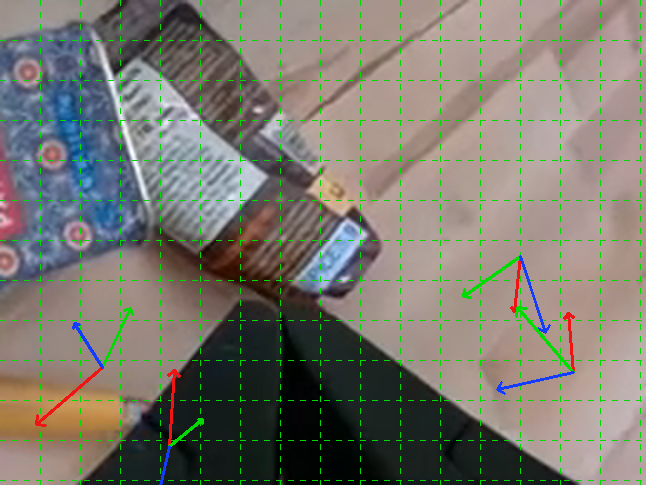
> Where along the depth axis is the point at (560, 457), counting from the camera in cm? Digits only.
45.0
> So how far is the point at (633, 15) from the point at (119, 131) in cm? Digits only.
37.1
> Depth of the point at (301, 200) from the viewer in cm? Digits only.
31.5
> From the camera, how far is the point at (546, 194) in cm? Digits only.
46.1
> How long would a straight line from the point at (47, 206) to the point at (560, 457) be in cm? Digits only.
29.8
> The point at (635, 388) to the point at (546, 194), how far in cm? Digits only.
11.2
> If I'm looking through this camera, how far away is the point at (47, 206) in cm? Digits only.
23.6
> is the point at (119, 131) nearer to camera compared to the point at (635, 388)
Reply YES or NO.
YES
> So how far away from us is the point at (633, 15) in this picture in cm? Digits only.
53.0
